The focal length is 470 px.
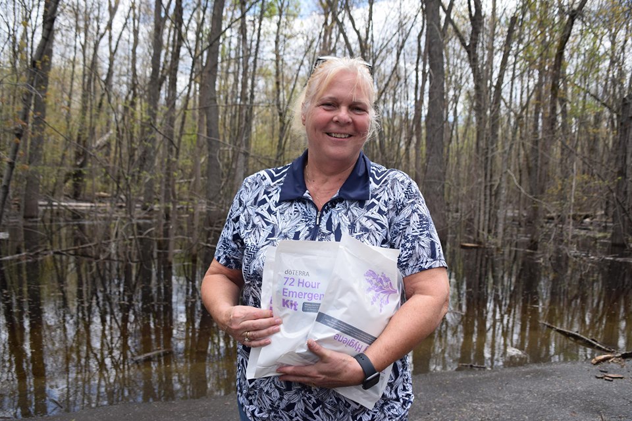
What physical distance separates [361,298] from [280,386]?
49 centimetres

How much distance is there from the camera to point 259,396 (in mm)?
1737

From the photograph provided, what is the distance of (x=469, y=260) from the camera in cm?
1383

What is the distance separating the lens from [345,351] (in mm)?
1486

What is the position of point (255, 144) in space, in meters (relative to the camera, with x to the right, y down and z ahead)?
(-3.97, -4.30, 30.62)

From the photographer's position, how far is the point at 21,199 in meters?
14.4

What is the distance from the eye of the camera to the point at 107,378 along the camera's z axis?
5.37 meters

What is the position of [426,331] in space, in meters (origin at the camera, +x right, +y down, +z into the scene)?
(0.38, 0.41, 1.60)

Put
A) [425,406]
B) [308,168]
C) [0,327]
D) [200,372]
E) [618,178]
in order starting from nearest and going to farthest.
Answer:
[308,168], [425,406], [200,372], [0,327], [618,178]

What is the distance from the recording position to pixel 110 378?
5.37m

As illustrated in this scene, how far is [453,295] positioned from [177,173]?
23.3ft

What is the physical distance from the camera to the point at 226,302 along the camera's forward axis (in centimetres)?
183

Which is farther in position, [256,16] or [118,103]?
[256,16]

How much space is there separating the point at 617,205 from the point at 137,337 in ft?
47.5

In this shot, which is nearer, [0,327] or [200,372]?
[200,372]

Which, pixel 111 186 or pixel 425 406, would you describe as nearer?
pixel 425 406

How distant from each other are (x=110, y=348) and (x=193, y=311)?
1.95 meters

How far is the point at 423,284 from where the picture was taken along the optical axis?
164 cm

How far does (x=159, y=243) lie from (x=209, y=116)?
4.39 m

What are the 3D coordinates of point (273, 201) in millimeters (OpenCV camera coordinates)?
(-165, -36, 1823)

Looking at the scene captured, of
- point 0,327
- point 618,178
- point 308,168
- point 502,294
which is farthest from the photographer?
point 618,178

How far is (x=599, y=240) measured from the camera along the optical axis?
18438 mm

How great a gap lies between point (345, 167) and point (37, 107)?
16585 mm
